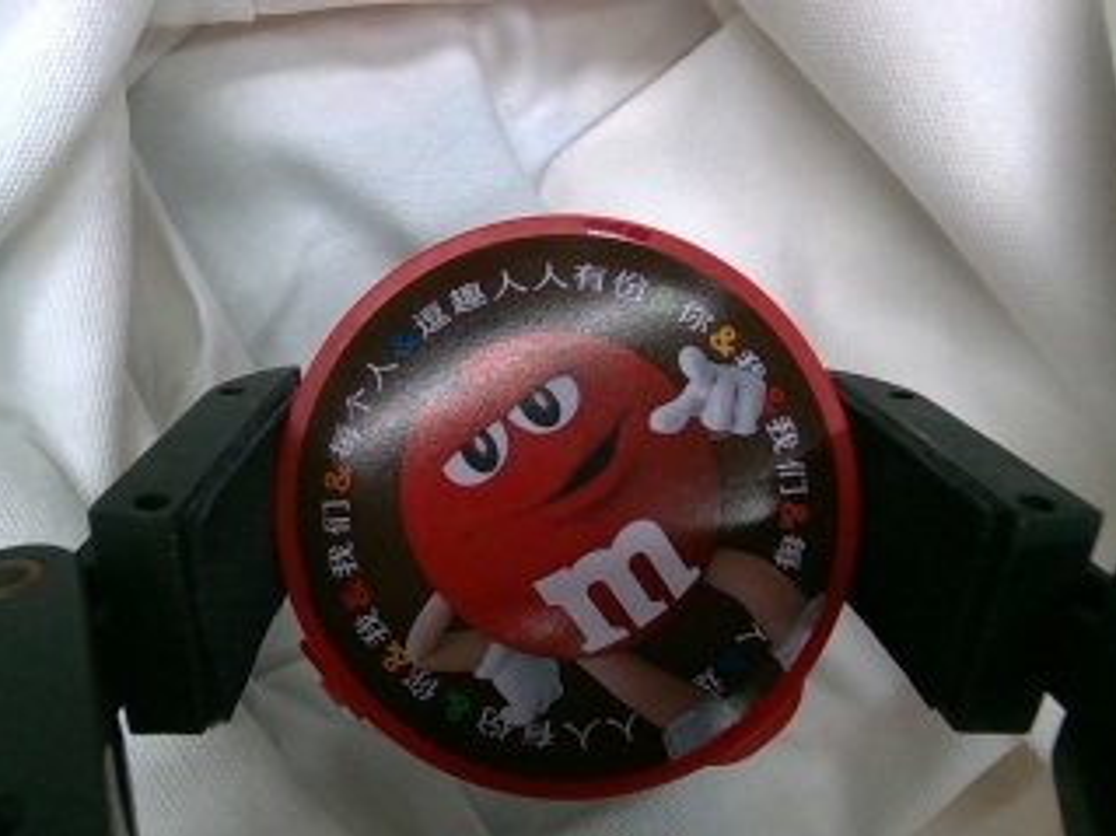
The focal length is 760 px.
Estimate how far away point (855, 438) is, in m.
0.09
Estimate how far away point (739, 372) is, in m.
0.09
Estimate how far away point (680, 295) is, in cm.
8.6
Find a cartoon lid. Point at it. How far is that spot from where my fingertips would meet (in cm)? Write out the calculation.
Where the fingertips would meet: at (575, 433), depth: about 11.2 cm
Cartoon lid: at (564, 494), depth: about 8.5 cm
Forward = object depth - fingertip depth = 8.5 - 11.2 = -2.7 cm
Right of the fingertips: about -0.3 cm
Down from the fingertips: about 0.6 cm
Distance = sqrt(forward^2 + right^2 + down^2) = sqrt((-2.7)^2 + (-0.3)^2 + 0.6^2) = 2.8 cm
